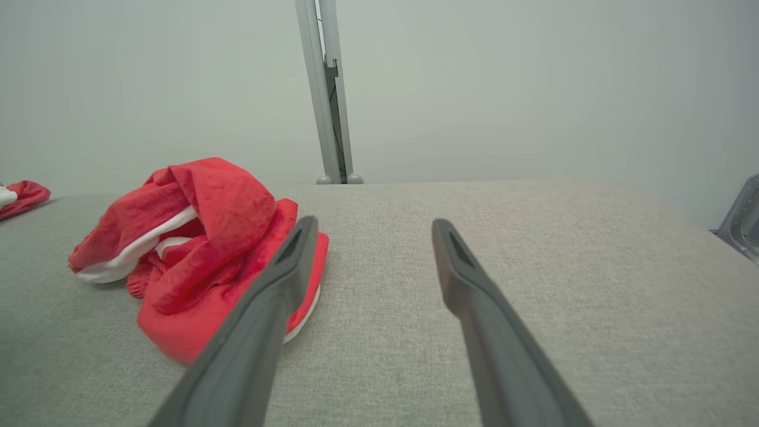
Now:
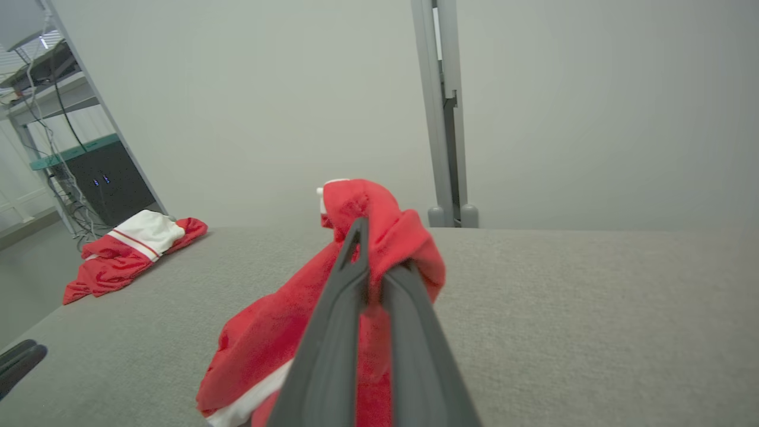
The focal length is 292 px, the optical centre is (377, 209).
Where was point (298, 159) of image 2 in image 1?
[173, 125]
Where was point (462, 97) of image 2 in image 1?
[342, 66]
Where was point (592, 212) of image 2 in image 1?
[456, 181]
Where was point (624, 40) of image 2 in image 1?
[473, 28]
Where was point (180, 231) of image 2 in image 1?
[11, 195]
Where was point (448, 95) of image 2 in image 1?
[329, 64]
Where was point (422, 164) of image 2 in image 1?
[308, 134]
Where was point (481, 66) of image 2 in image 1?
[358, 39]
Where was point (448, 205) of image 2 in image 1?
[335, 175]
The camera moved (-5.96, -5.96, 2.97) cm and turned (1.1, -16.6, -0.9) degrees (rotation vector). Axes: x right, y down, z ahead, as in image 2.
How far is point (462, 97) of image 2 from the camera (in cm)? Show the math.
Match in image 1: (342, 66)
Lens distortion: small
With the camera's turn undone = (342, 66) rotated by (-1.1, 16.6, 0.9) degrees = (429, 72)
Disparity in x = 429 - 462 = -33 px
Pixels from centre = 429 - 377 = 52 px
Depth = (focal length * move right - pixels from centre * move ahead) / disparity = (292 * (-5.96) - 52 * 2.97) / (-33) = (-1740.32 - 154.44) / (-33) = -1894.76 / (-33) = 57.4 cm
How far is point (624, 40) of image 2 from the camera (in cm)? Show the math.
Match in image 1: (473, 28)
Lens distortion: too large to triangulate
Estimated depth ≈ 45.1 cm
